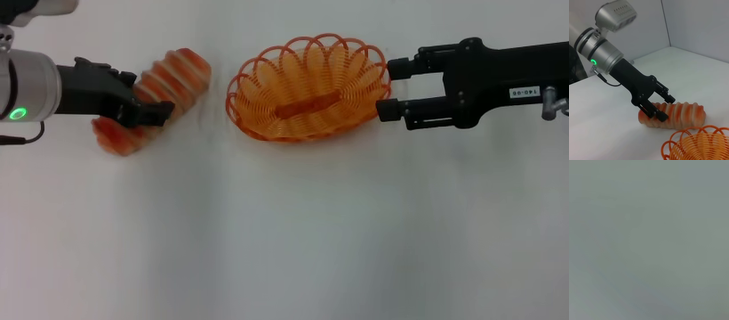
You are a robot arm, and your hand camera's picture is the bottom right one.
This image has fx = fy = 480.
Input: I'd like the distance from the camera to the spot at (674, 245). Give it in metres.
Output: It's about 0.350 m away.
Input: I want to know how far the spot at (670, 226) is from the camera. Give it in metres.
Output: The depth is 0.363 m.
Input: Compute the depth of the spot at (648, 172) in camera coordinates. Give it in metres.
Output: Maybe 0.405 m.
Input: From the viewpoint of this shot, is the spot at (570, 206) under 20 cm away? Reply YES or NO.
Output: NO.
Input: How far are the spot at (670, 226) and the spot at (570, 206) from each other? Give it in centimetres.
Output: Around 8.1 cm.
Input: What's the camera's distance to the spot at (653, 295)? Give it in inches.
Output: 12.6 in or so.
